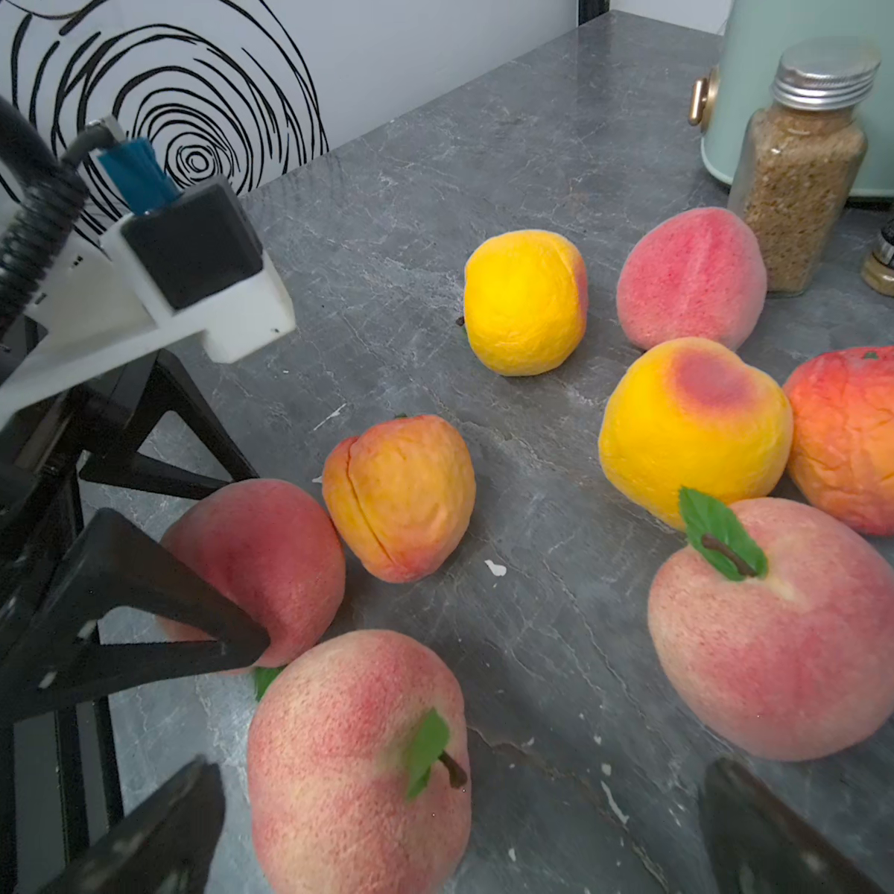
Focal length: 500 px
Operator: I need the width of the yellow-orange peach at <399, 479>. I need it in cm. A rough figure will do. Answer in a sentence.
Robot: The span of the yellow-orange peach at <399, 479> from edge to edge is 7 cm.
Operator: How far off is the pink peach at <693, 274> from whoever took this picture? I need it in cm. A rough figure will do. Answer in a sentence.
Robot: From where the picture was taken, the pink peach at <693, 274> is about 25 cm away.
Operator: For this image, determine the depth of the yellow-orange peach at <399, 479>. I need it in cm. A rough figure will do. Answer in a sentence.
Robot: The camera's distance to the yellow-orange peach at <399, 479> comes out to 21 cm.
